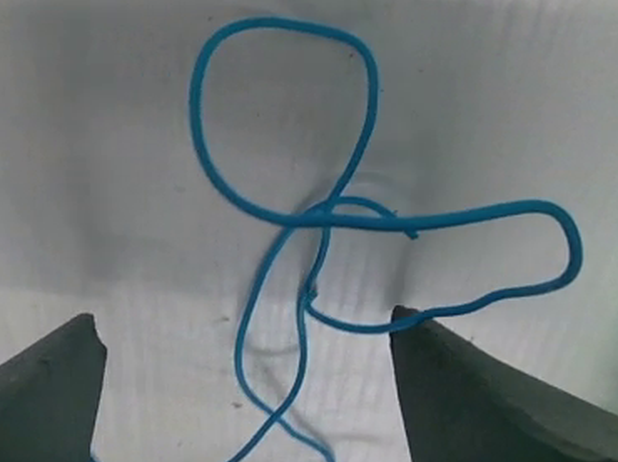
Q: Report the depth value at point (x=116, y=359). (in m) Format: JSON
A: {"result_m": 0.167}
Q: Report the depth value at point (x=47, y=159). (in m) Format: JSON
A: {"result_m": 0.139}
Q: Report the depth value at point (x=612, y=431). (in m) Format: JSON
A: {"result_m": 0.081}
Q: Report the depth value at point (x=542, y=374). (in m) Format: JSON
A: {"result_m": 0.169}
